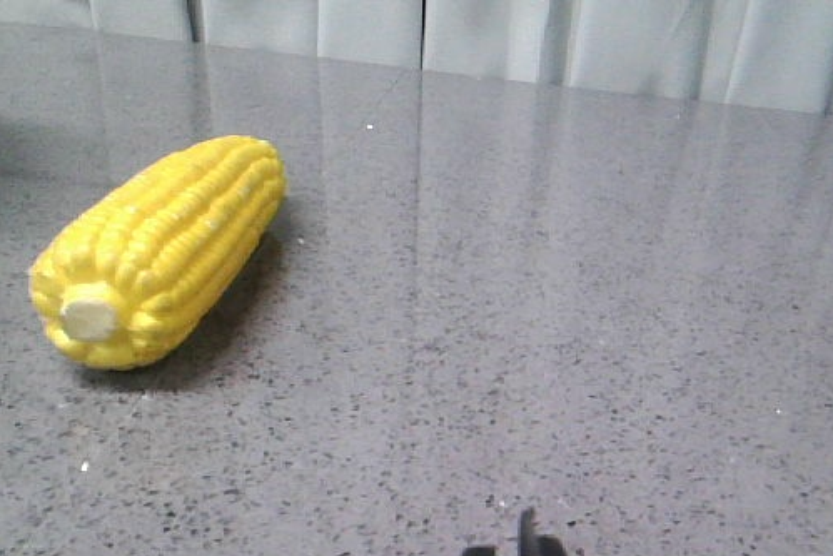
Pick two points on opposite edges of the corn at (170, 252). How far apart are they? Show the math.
Real size ≈ 5.0 cm
Edge pixels: (110, 192), (216, 298)
Apparent size = √((216 − 110)² + (298 − 192)²) = 150 px
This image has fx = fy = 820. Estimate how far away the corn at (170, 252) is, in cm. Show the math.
Distance = focal length × real size / apparent size = 820 × 5.0 / 150 = 27.3 cm
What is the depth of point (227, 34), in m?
0.723
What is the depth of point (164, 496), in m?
0.224
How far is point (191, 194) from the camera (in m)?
0.287
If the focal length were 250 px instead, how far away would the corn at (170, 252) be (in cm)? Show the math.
Distance = focal length × real size / apparent size = 250 × 5.0 / 150 = 8.3 cm
